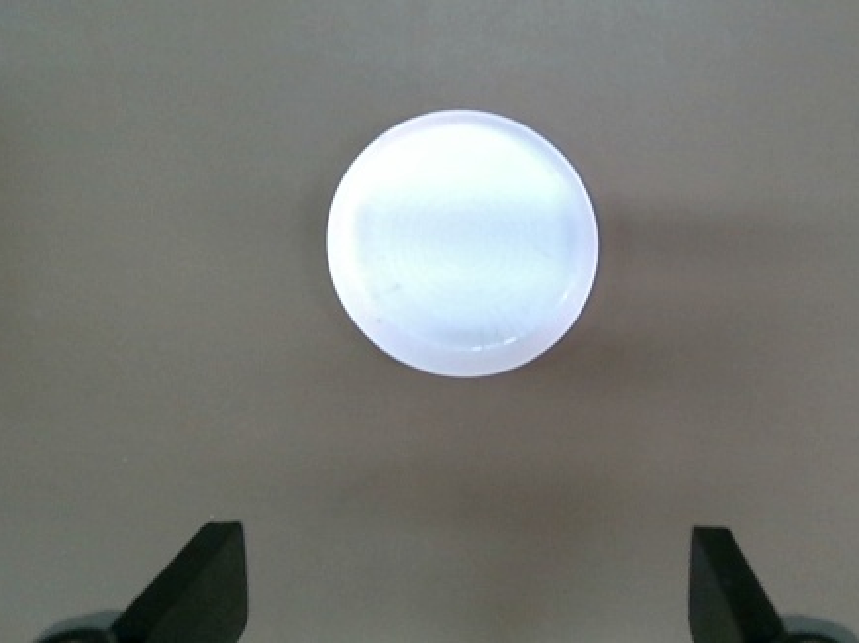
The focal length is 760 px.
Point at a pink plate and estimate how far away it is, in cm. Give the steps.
Pixel: (465, 246)
Edges: (326, 244), (599, 244)
Apparent size = 599 − 326 = 273 px
Actual size ≈ 18.6 cm
Distance = focal length × actual size / apparent size = 760 × 18.6 / 273 = 51.8 cm
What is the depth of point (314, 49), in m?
0.507
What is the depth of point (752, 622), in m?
0.115
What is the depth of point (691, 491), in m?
0.575
